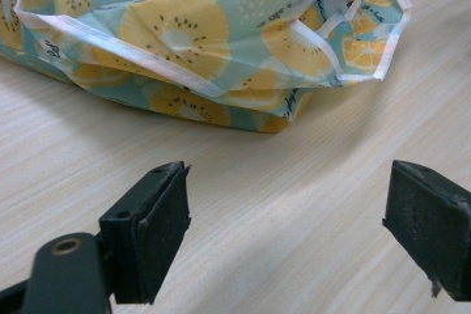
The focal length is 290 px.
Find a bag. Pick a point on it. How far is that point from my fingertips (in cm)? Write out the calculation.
Where the fingertips would meet: pixel (289, 176), depth ≈ 11.4 cm
Bag: pixel (204, 59), depth ≈ 12.2 cm
Ahead = object depth − fingertip depth = 12.2 − 11.4 = 0.8 cm
Right of the fingertips ≈ -3.6 cm
Down from the fingertips ≈ -4.9 cm
Total distance = √(ahead² + right² + down²) = √(0.8² + (-3.6)² + (-4.9)²) = 6.1 cm
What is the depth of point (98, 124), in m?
0.184
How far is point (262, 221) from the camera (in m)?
0.153
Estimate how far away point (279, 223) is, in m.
0.153
